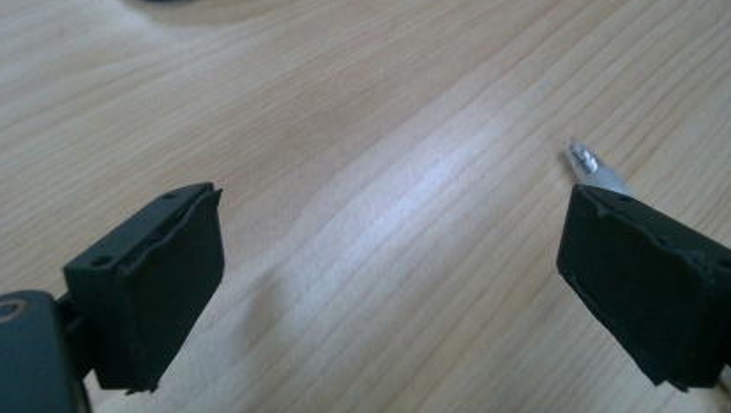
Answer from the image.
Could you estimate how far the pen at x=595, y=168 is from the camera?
The pen at x=595, y=168 lies at roughly 13 centimetres from the camera.
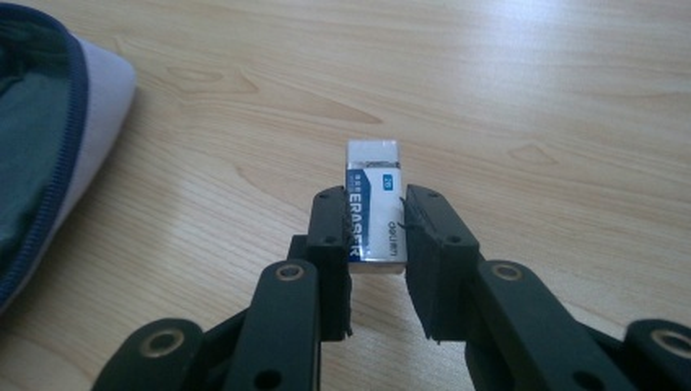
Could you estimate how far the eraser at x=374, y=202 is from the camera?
The eraser at x=374, y=202 lies at roughly 10 centimetres from the camera.
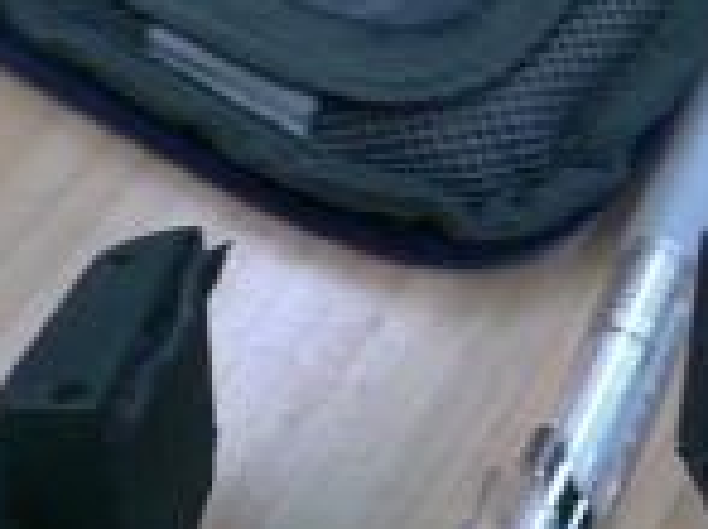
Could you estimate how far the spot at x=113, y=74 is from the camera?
The spot at x=113, y=74 lies at roughly 14 centimetres from the camera.
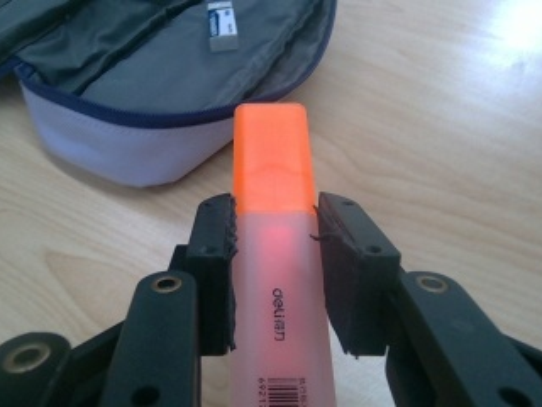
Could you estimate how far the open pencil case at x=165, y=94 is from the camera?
The open pencil case at x=165, y=94 lies at roughly 21 centimetres from the camera.
